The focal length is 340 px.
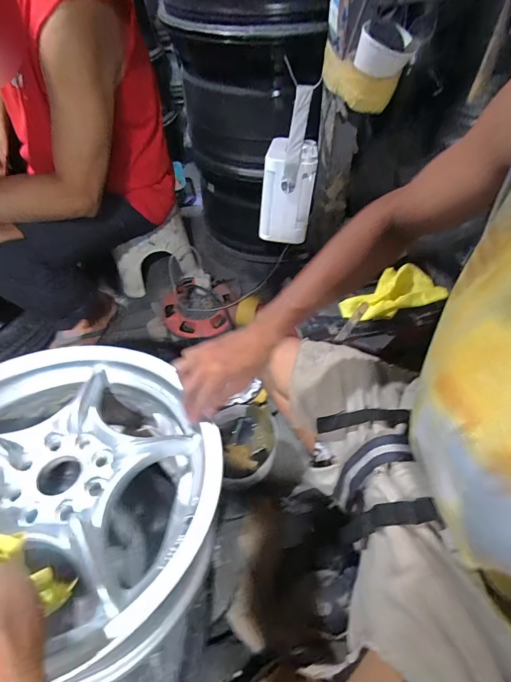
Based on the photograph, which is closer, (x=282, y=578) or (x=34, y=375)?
(x=34, y=375)

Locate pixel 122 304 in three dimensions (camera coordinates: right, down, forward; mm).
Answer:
(-404, -111, 1047)

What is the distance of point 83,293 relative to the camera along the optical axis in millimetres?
759

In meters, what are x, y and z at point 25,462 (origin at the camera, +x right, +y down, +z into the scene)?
(-0.304, 0.161, 0.455)

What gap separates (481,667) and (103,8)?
875 mm

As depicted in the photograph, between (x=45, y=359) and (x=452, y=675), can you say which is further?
(x=45, y=359)

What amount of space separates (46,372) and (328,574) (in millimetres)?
583

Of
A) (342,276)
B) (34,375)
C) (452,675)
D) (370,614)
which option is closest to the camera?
(452,675)

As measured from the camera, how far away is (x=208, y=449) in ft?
1.55

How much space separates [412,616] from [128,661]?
14.44 inches

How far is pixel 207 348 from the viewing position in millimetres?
495

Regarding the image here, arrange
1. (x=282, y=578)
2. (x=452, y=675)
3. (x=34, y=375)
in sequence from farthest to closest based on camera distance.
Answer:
(x=282, y=578)
(x=34, y=375)
(x=452, y=675)

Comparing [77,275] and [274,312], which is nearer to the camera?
[274,312]

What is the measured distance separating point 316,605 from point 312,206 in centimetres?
72.6

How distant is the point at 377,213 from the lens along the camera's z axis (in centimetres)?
45.3

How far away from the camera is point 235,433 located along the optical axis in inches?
29.82

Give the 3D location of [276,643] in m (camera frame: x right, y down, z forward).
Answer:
(0.033, 0.482, 0.549)

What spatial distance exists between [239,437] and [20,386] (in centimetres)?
42.2

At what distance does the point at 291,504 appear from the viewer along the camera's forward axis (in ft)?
2.28

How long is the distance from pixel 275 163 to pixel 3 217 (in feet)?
1.57

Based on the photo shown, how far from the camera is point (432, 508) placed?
1.134ft

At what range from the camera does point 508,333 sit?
0.751ft

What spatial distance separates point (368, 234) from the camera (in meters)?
0.46
